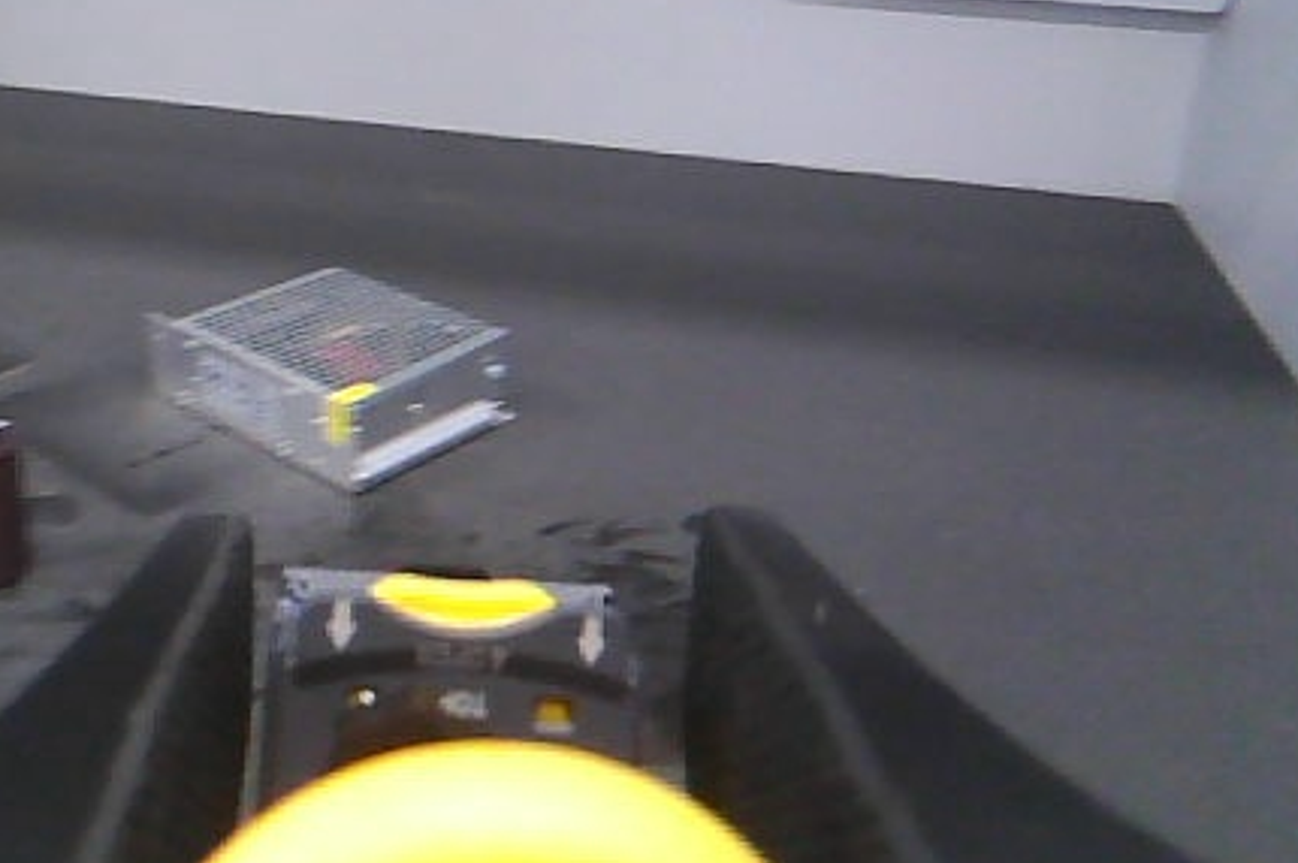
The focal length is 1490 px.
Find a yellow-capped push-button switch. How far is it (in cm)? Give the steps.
Pixel: (436, 601)
Edge pixels: (375, 599), (553, 608)
Apparent span = √((553 - 375)² + (608 - 599)²) = 178 px
Real span ≈ 1.4 cm
Depth = focal length · real span / apparent span = 1490 · 1.4 / 178 = 11.7 cm
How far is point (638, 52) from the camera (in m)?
1.053
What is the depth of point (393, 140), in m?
1.070
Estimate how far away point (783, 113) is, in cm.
104.6
